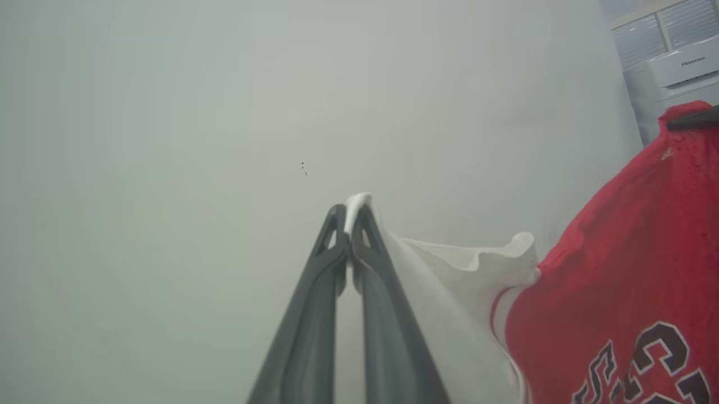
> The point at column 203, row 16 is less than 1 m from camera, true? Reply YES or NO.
YES
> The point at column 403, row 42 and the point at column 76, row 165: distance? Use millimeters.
816 mm
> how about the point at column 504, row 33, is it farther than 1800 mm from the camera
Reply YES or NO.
NO
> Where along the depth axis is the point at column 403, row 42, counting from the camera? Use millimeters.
749 mm
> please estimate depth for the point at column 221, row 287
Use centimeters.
57.9 cm
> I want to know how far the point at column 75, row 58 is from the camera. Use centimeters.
50.4 cm
